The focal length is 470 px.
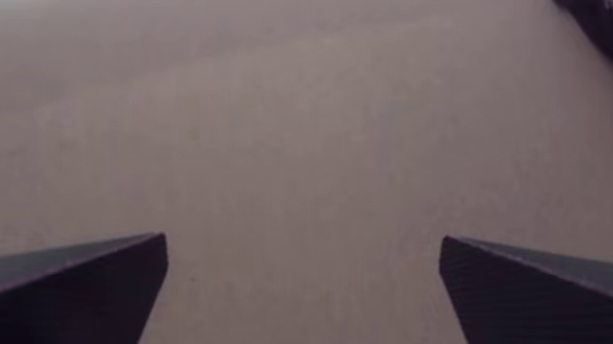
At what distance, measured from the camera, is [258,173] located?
0.291 m

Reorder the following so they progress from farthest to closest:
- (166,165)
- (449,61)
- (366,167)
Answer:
(449,61) → (366,167) → (166,165)

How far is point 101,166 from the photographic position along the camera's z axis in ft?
0.861

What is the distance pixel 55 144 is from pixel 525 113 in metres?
0.373

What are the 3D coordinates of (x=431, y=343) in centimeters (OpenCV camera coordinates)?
(7.9, 11.1, 28.0)

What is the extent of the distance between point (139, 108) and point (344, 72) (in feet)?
0.492

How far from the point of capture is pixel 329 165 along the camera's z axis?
30.8 cm

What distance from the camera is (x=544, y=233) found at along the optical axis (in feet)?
1.111

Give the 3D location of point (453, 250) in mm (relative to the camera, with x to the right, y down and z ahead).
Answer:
(35, 19, 106)

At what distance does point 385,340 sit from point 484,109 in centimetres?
20.8

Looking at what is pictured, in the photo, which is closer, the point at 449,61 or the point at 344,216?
the point at 344,216

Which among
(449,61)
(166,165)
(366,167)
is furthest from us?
(449,61)

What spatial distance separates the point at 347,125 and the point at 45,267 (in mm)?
271

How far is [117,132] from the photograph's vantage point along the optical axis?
0.897 ft

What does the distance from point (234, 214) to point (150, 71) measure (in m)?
0.112

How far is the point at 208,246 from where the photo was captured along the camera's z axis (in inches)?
10.41

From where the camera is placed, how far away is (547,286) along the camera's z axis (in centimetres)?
6.8

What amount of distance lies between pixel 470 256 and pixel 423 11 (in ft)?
1.135

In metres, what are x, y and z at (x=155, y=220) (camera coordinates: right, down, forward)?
(-0.087, 0.029, 0.261)

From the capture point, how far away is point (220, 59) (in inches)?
12.40

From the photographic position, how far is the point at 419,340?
278 millimetres

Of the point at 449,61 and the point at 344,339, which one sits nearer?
the point at 344,339

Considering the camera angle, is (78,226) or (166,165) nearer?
(78,226)
